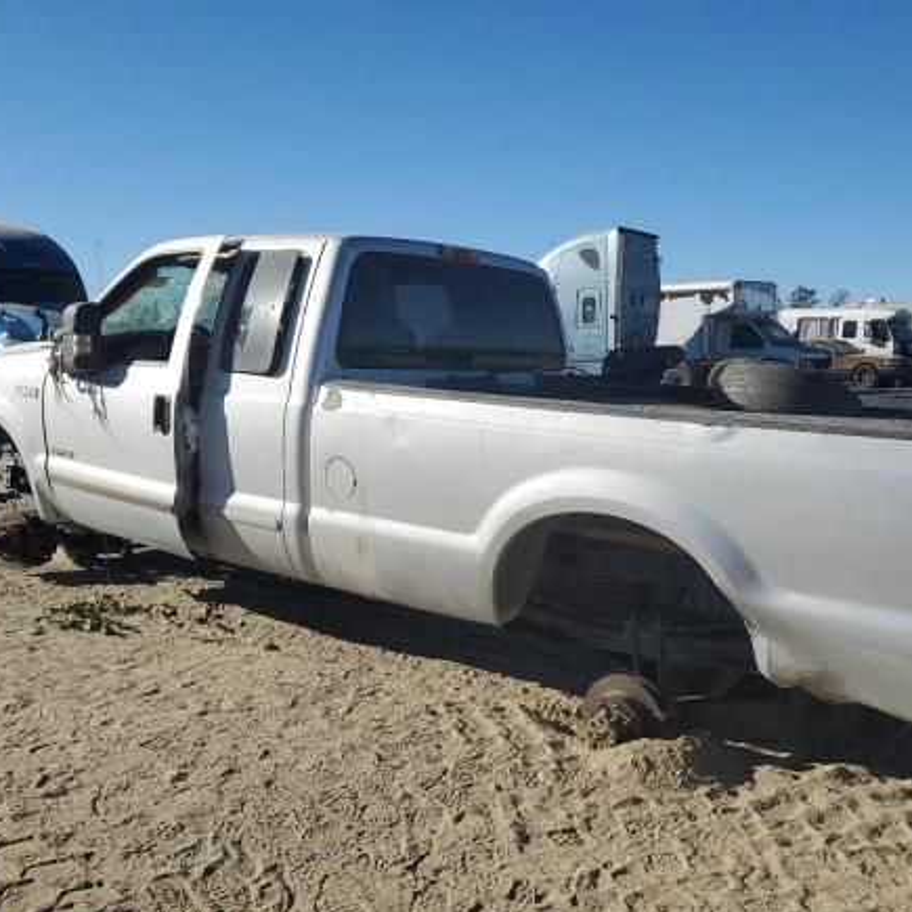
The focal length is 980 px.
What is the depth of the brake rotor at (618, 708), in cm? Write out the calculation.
Edge pixels: (579, 713), (668, 713)
Physical size ≈ 34.5 cm
Size in pixels = 668 - 579 = 89 px
Depth = focal length · physical size / size in pixels = 980 · 34.5 / 89 = 379.9 cm
